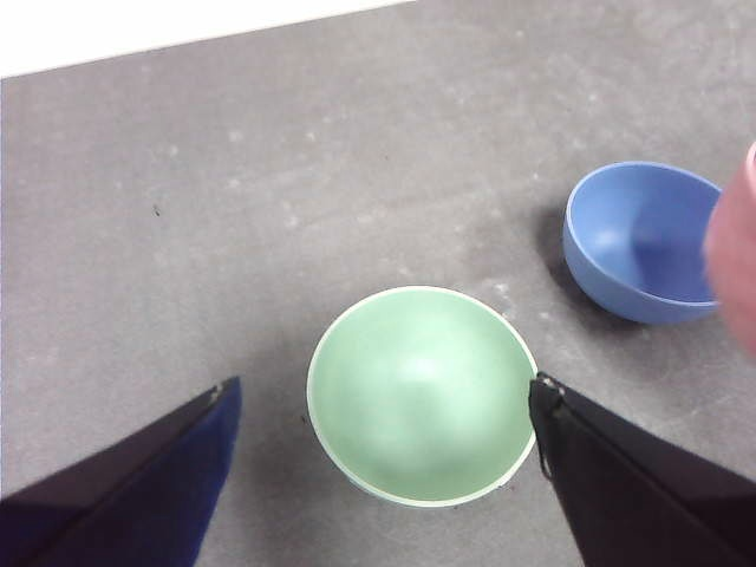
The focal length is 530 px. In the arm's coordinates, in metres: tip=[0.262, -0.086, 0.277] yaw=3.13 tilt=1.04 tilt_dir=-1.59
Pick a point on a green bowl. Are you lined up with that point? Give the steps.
Green bowl: at (418, 378)
Spot straight below the gripper: below the picture
Error right in the picture: about 0.027 m
Error up in the picture: about 0.144 m
Picture right, in the arm's axes = (cos(yaw), sin(yaw)) = (cos(3.13), sin(3.13)) = (-1.000, 0.012)
Picture up, in the arm's axes = (-sin(yaw), cos(yaw)) = (-0.012, -1.000)
Move = error right * picture right + error up * picture up = 0.027 * (-1.000, 0.012) + 0.144 * (-0.012, -1.000) = (-0.029, -0.144) m
New position = tip + move = (0.262, -0.086) + (-0.029, -0.144) = (0.233, -0.230) m
Distance to move = sqrt((-0.029)^2 + (-0.144)^2) = 0.147 m
Lined up (within 0.02 m)? 0.147 >= 0.02, so no
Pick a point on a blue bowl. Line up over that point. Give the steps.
Blue bowl: at (636, 217)
Spot straight below the gripper: below the picture
Error right in the picture: about 0.236 m
Error up in the picture: about 0.301 m
Picture right, in the arm's axes = (cos(yaw), sin(yaw)) = (cos(3.13), sin(3.13)) = (-1.000, 0.012)
Picture up, in the arm's axes = (-sin(yaw), cos(yaw)) = (-0.012, -1.000)
Move = error right * picture right + error up * picture up = 0.236 * (-1.000, 0.012) + 0.301 * (-0.012, -1.000) = (-0.240, -0.298) m
New position = tip + move = (0.262, -0.086) + (-0.240, -0.298) = (0.022, -0.384) m
Distance to move = sqrt((-0.240)^2 + (-0.298)^2) = 0.383 m
Lined up to begin with (within 0.02 m)? 0.383 >= 0.02, so no
